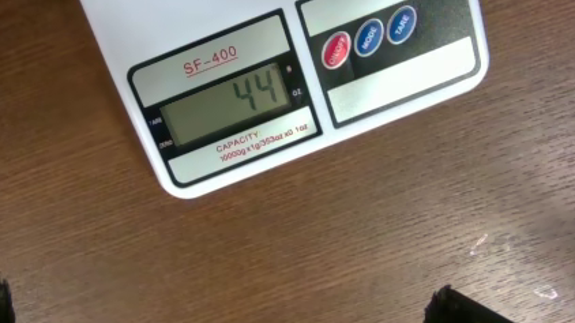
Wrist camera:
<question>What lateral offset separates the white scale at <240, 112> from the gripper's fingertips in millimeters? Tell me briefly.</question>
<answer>Just about 6 mm right.</answer>
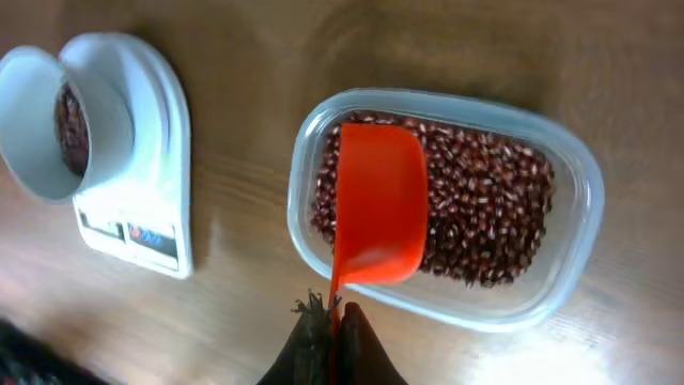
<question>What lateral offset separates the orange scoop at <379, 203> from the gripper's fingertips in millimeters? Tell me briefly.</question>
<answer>Just about 12 mm right.</answer>
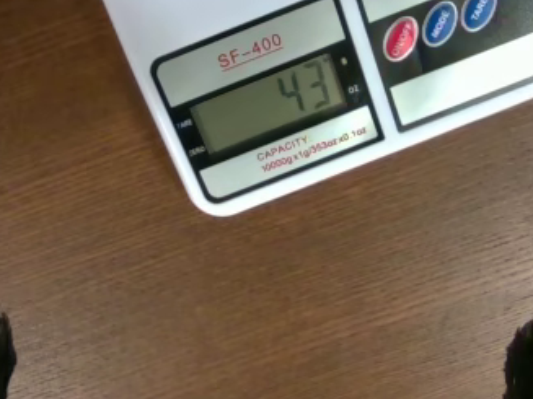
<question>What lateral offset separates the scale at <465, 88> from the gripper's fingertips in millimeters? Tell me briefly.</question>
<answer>Just about 71 mm right.</answer>
